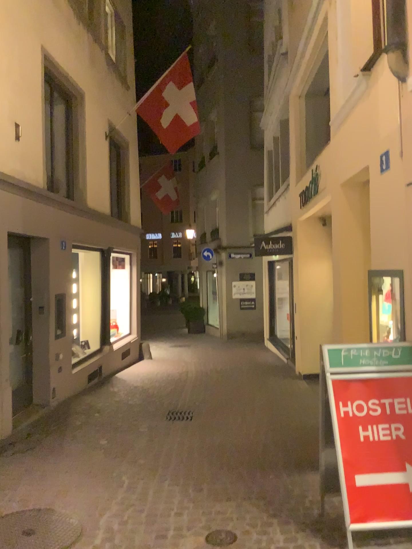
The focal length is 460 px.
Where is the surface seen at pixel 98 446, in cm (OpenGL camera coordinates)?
(-109, -182, -469)

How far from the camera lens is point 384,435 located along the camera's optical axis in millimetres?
2875

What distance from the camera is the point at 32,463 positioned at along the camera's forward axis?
4.19 m

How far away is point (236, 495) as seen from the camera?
343 centimetres

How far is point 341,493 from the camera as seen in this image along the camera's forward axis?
108 inches

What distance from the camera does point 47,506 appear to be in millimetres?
3289

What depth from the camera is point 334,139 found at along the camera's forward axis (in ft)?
15.8

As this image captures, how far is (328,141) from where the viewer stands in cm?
493

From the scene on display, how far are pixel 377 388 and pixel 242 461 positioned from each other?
177 cm

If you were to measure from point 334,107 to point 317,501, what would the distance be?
3.56m

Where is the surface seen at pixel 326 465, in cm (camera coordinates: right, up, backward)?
(92, -150, -347)

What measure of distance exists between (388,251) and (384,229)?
0.18 metres

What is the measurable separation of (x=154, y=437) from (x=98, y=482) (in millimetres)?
1275

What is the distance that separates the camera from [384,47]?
3189 mm

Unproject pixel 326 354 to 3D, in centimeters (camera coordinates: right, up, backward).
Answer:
(80, -57, -303)

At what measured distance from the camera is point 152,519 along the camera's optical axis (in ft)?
10.1
